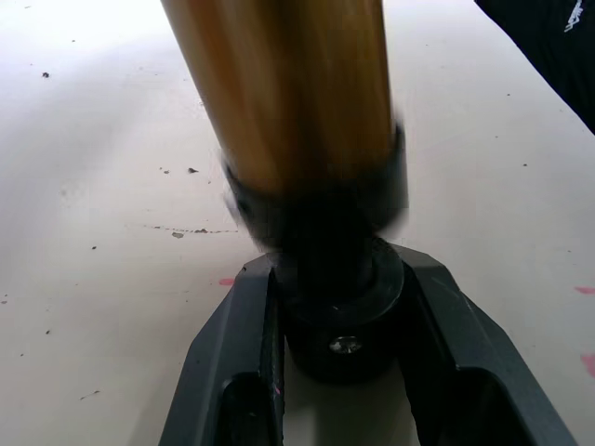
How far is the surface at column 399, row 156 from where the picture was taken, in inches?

2.5 inches

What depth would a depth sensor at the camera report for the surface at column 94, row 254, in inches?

4.7 inches

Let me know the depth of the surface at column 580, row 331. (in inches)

3.7 inches

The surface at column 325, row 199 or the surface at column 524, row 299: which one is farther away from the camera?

the surface at column 524, row 299

